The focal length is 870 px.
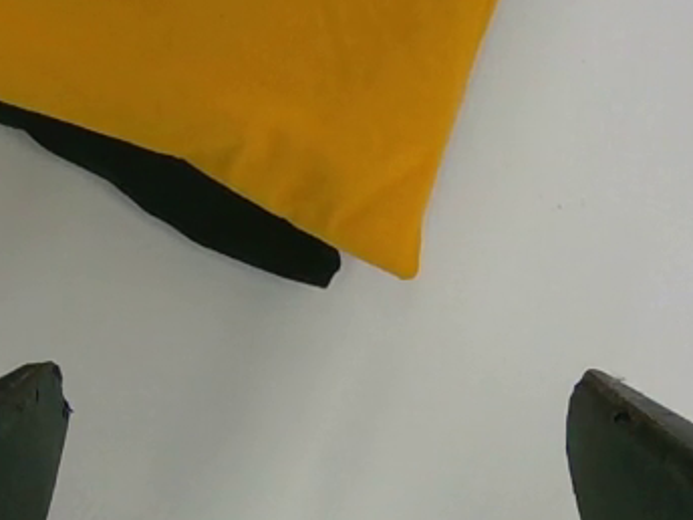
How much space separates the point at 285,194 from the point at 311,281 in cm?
4.8

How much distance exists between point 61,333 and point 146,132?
8.8 centimetres

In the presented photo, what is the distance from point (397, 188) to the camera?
1.030 feet

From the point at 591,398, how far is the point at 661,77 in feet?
1.238

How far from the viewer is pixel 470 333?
1.290ft

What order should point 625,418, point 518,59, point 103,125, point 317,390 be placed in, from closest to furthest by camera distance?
point 625,418 → point 103,125 → point 317,390 → point 518,59

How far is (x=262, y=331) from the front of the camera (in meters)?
0.358

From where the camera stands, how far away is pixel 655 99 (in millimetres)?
468

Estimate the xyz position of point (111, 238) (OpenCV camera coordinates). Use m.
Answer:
(-0.094, -0.008, 0.343)

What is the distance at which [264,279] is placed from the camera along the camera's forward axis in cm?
36.3

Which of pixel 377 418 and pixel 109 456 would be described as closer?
pixel 109 456

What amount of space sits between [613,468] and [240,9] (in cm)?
23.8

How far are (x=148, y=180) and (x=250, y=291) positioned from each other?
63mm

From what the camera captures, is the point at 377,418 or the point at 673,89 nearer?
the point at 377,418

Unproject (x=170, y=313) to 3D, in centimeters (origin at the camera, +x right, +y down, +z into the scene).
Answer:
(-7.1, 2.1, 34.5)

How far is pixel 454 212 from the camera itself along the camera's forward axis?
0.405 metres

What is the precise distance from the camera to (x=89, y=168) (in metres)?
0.337

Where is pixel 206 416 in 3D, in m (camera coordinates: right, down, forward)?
(-0.056, 0.062, 0.341)

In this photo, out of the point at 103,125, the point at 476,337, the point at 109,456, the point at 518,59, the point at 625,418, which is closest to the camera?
the point at 625,418

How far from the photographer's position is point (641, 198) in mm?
449

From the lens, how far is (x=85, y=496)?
31.7cm

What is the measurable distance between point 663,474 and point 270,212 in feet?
0.798

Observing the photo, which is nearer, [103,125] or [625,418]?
[625,418]
